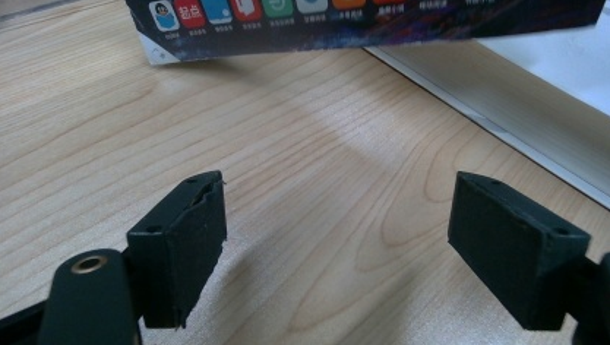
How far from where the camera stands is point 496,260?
7.3 cm

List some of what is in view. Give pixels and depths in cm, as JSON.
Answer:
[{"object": "purple book", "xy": [362, 19], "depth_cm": 12.8}]

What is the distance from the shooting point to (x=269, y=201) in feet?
0.42

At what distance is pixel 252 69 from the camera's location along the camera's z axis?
0.569 ft

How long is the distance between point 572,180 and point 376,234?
100mm

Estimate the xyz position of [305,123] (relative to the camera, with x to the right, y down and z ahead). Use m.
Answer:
(0.000, -0.024, 0.154)

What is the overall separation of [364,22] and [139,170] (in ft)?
0.36

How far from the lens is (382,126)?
157mm

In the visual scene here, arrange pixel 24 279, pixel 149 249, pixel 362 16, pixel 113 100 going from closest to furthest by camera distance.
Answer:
pixel 149 249 < pixel 24 279 < pixel 362 16 < pixel 113 100

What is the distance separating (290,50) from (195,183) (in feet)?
0.29

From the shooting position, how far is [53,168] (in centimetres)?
12.8

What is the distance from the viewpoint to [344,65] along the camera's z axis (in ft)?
0.60

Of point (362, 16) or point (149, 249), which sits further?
point (362, 16)

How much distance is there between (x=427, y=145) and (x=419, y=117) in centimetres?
1.8

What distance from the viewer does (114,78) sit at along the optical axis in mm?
161

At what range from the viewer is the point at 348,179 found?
137mm

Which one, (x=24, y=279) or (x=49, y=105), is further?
(x=49, y=105)

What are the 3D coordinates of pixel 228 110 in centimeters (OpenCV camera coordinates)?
(-3.7, -3.0, 15.4)
